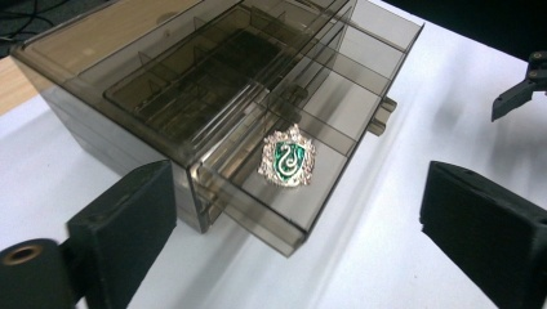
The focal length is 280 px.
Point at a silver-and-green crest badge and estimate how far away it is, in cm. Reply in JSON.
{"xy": [288, 156], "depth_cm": 17.0}
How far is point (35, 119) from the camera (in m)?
0.252
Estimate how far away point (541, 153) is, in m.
0.315
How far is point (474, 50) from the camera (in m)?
0.411
